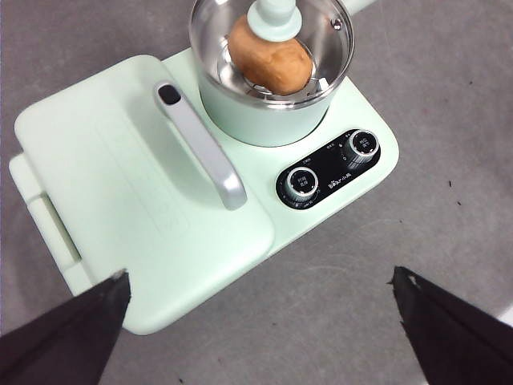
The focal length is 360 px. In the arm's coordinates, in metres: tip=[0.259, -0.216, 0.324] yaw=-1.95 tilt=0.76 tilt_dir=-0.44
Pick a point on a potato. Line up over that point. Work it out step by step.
Potato: pixel (275, 66)
Where the gripper would land: (248, 327)
Gap right in the image: about 0.021 m
Gap up in the image: about 0.229 m
Image right, in the arm's axes = (cos(yaw), sin(yaw)) = (cos(-1.95), sin(-1.95)) = (-0.370, -0.929)
Image up, in the arm's axes = (-sin(yaw), cos(yaw)) = (0.929, -0.370)
Move = gap right * image right + gap up * image up = 0.021 * (-0.370, -0.929) + 0.229 * (0.929, -0.370) = (0.205, -0.104) m
New position = tip + move = (0.259, -0.216) + (0.205, -0.104) = (0.464, -0.320) m
Distance to move = sqrt(0.205^2 + (-0.104)^2) = 0.230 m
Lined up to begin with (within 0.02 m)? 0.230 >= 0.02, so no
